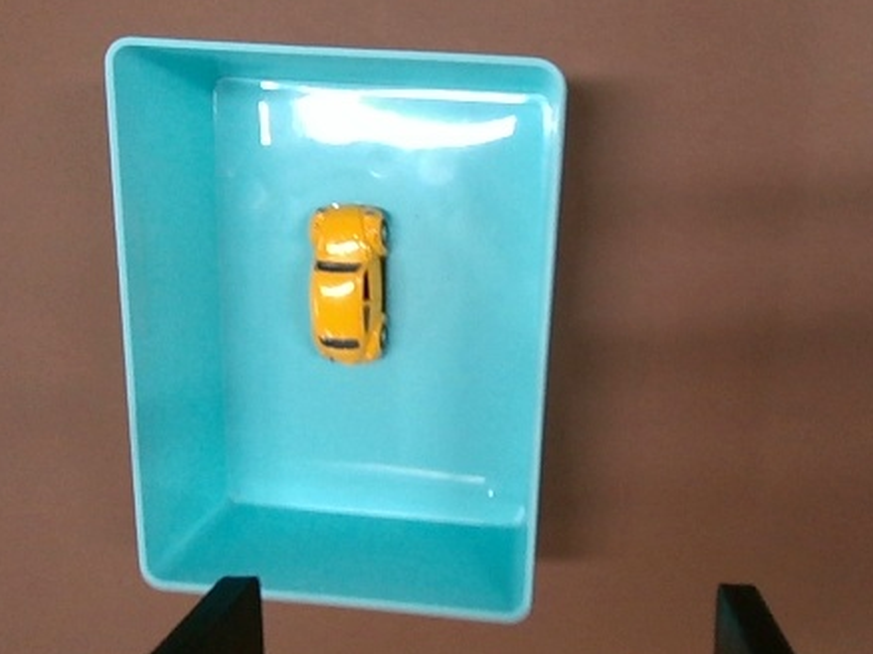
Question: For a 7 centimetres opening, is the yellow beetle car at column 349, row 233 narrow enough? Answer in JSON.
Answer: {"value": true}

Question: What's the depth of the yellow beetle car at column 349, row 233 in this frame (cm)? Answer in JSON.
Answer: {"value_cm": 48.5}

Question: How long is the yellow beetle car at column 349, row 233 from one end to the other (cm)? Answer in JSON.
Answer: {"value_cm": 10.1}

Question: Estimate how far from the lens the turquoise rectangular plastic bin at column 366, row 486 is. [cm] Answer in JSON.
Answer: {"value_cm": 55.7}

